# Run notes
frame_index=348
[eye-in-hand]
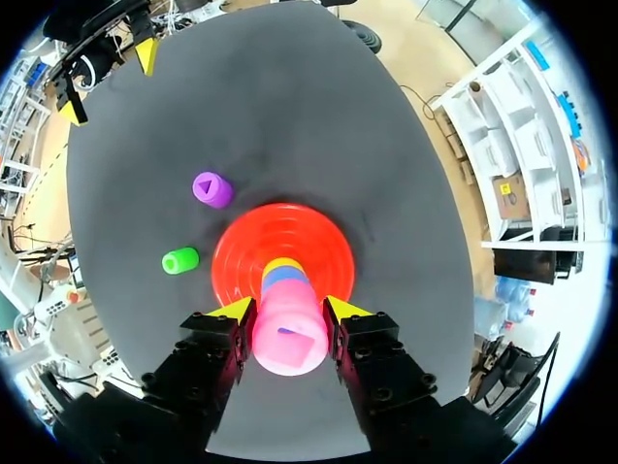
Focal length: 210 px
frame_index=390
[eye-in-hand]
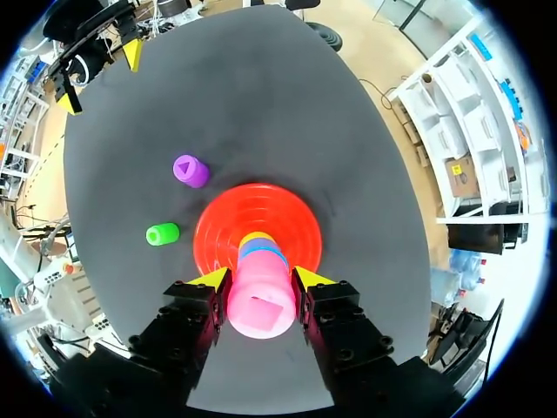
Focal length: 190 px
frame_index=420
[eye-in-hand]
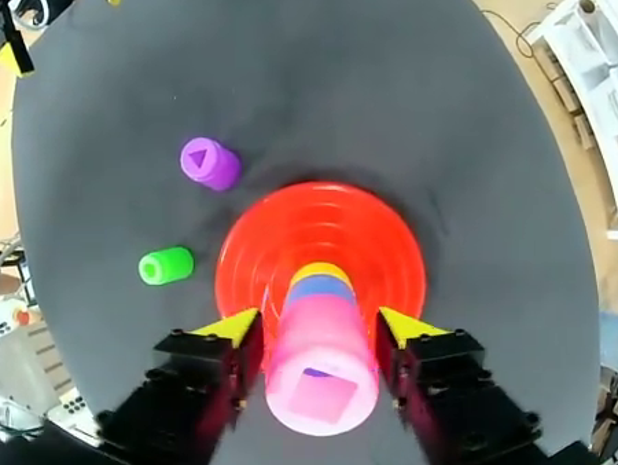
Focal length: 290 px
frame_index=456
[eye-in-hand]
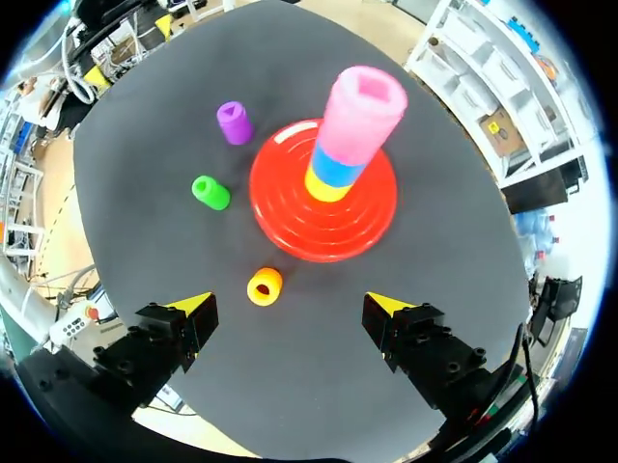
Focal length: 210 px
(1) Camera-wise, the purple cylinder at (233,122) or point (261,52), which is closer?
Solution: The purple cylinder at (233,122) is closer to the camera.
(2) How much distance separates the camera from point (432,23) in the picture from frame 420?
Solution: Somewhere near 22.4cm.
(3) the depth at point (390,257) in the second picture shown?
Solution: 24.9cm or so.
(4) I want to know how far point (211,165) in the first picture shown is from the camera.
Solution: About 23.1cm.
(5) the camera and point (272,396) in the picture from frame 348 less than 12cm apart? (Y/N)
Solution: N.
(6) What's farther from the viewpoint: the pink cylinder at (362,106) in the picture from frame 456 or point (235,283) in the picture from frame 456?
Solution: Point (235,283) in the picture from frame 456 is further.
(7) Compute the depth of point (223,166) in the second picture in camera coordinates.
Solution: I'd estimate 24.5cm.
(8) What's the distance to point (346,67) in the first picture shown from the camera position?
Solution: Somewhere near 25.3cm.
